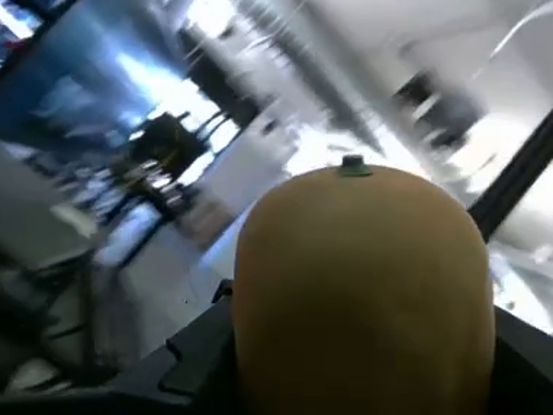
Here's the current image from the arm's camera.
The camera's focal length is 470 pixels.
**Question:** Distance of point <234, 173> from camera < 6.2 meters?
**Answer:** yep

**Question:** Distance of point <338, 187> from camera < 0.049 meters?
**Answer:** nope

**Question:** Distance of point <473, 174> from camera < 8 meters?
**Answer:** yep

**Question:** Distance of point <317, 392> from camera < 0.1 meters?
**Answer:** yep

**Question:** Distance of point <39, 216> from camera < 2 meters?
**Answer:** yep

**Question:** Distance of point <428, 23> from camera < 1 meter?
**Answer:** nope

